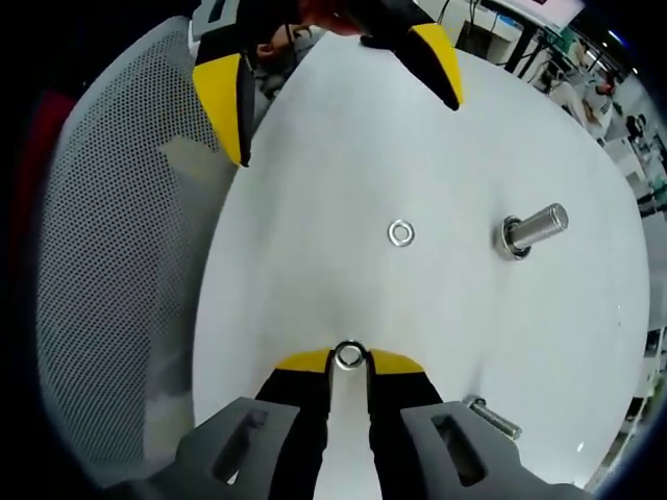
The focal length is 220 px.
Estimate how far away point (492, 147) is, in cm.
17.1
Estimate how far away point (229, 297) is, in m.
0.143
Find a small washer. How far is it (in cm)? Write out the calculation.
Location: (399, 226)
Edges: (391, 224), (410, 243)
Size in the image = √((410 − 391)² + (243 − 224)²) = 27 px
Actual size ≈ 1.9 cm
Depth = focal length × actual size ÷ size in the image = 220 × 1.9 ÷ 27 = 15.5 cm
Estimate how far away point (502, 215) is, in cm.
15.4
